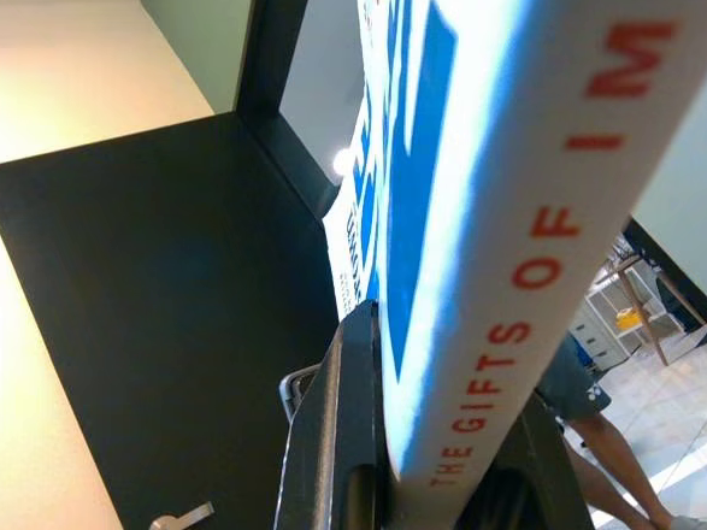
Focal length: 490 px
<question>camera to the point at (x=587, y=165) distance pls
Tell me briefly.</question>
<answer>Estimated at 4.1 cm.</answer>
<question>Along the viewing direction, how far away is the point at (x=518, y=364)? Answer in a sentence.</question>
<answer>It's about 5.4 cm away.</answer>
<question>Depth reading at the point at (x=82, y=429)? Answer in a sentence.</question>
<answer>The point at (x=82, y=429) sits about 91.3 cm away.</answer>
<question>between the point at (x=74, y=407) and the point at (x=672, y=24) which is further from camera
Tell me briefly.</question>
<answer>the point at (x=74, y=407)</answer>
